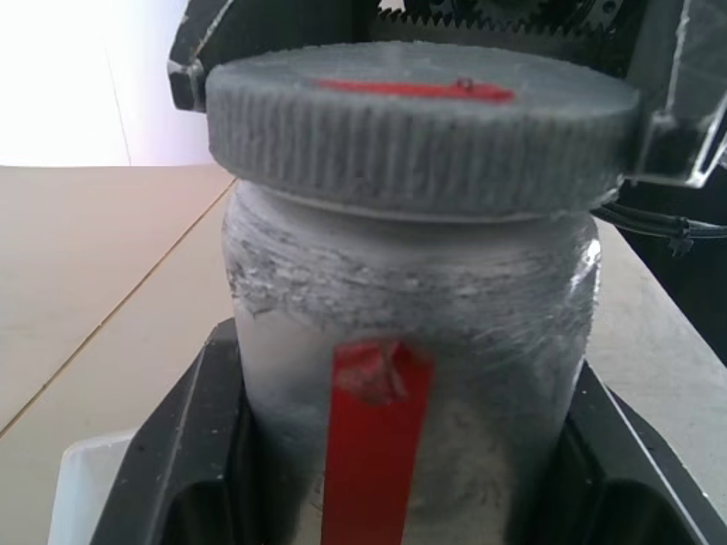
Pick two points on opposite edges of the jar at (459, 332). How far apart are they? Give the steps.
Real span ~ 3.9 cm
Endpoints: (238, 332), (588, 332)
Span in the image = 588 - 238 = 350 px
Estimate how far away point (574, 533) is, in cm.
6.3
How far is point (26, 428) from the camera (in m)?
0.303
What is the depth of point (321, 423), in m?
0.061
